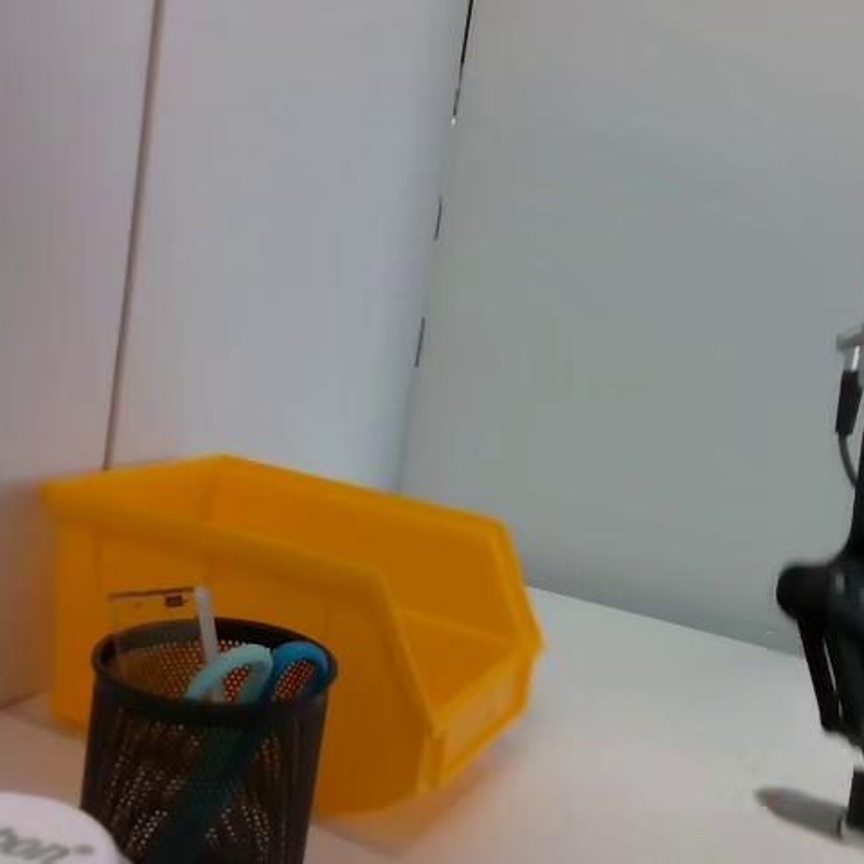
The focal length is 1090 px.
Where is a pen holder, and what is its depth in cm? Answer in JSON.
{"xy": [204, 747], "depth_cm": 35.7}
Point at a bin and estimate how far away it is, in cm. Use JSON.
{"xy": [321, 594], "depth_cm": 47.4}
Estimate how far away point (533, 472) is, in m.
0.94
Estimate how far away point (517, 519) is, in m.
0.94
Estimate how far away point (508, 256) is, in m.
0.93
